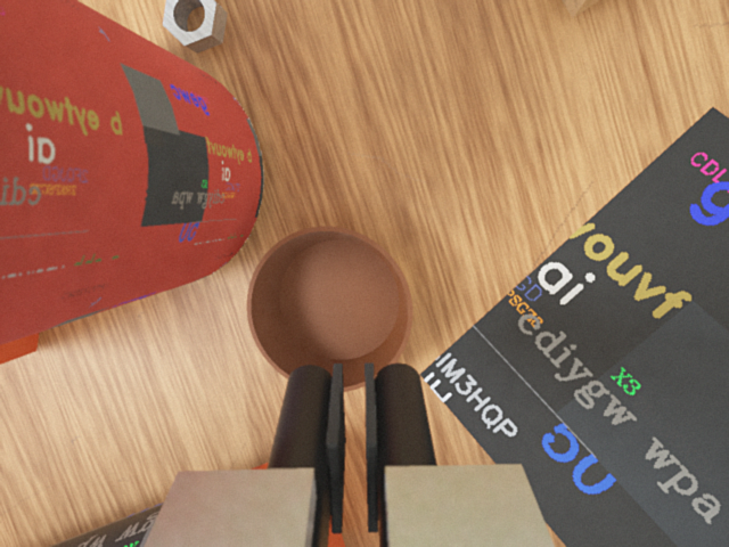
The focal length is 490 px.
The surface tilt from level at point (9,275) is 90 deg.
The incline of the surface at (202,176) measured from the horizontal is 90 deg.
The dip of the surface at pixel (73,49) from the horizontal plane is 90 deg.
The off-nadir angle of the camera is 12 deg.
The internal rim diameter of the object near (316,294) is 4.8 centimetres.
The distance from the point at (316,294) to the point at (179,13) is 9.8 centimetres.
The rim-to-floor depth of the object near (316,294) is 1.6 centimetres.
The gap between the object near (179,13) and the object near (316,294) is 6.6 centimetres.
